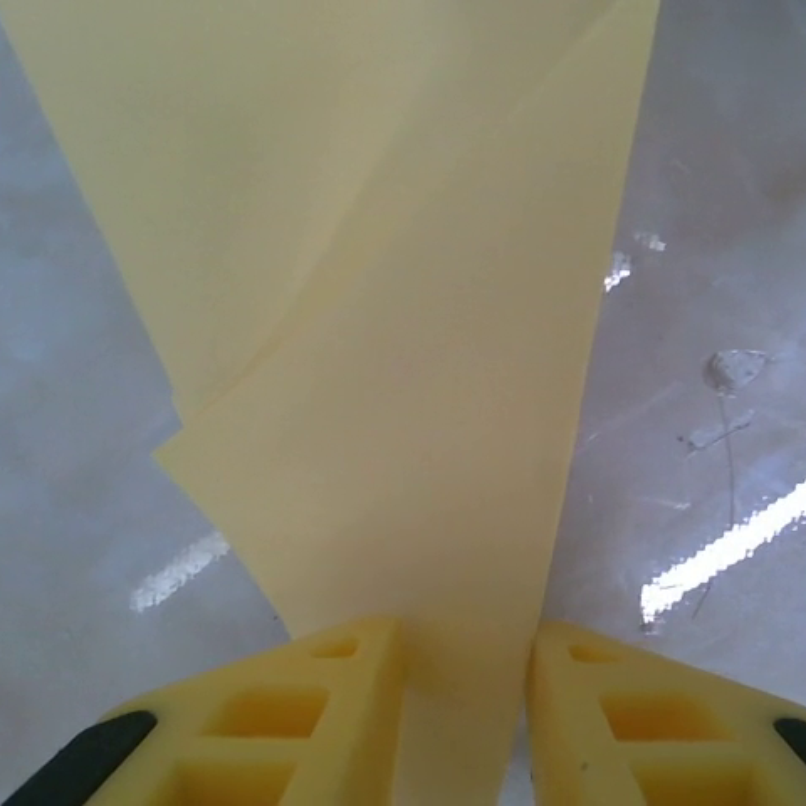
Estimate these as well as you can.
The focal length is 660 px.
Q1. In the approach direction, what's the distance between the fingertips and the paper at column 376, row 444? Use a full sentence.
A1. The approach-axis offset between the TCP and the paper at column 376, row 444 is 2.3 cm.

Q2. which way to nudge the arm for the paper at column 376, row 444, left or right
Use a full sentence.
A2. The lateral correction needed for the paper at column 376, row 444 is to the left.

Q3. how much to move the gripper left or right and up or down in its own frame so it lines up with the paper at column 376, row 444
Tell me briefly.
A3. Go 1.4 cm left and 2.0 cm up.

